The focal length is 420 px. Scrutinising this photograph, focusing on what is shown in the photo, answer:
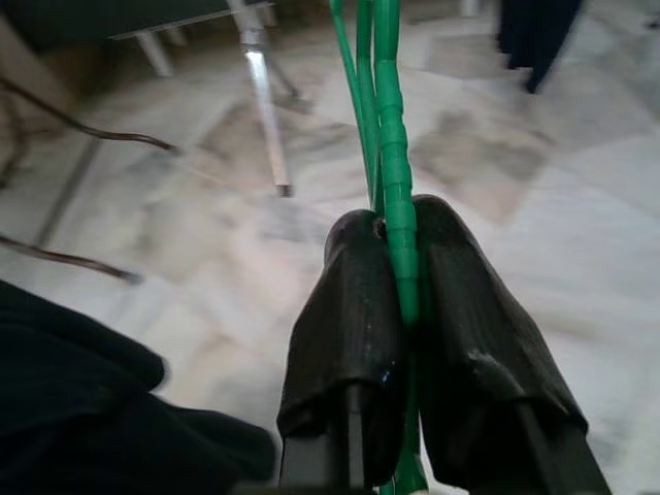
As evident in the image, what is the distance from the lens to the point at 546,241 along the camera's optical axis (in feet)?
2.70

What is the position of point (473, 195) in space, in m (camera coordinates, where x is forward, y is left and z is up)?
(0.902, -0.312, 0.100)

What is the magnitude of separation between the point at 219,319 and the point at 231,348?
0.237ft

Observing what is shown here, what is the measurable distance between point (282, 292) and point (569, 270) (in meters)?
0.57

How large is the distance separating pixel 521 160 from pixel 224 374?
78.8 centimetres

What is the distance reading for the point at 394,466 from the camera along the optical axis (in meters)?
0.07

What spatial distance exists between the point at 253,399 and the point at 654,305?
29.84 inches

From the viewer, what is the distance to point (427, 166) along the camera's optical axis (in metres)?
0.98

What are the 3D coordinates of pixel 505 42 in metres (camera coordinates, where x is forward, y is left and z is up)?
(0.965, -0.410, 0.466)

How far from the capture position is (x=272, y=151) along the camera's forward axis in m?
0.99

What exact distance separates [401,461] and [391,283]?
3.1cm

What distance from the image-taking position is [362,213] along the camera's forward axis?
81 mm

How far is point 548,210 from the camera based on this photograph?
0.85 metres

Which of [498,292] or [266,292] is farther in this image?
[266,292]

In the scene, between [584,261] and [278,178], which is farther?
[278,178]

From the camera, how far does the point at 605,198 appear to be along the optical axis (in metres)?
0.84

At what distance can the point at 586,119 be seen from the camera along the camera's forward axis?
3.165 ft

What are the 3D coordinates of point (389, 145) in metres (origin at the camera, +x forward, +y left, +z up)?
(0.079, -0.011, 0.018)

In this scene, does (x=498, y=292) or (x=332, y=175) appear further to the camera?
(x=332, y=175)

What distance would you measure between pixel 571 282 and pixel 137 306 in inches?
35.78

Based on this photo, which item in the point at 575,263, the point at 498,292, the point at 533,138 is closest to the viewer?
the point at 498,292

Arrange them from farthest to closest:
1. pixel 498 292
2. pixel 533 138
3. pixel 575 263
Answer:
pixel 533 138 > pixel 575 263 > pixel 498 292

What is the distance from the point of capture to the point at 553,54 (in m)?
0.86
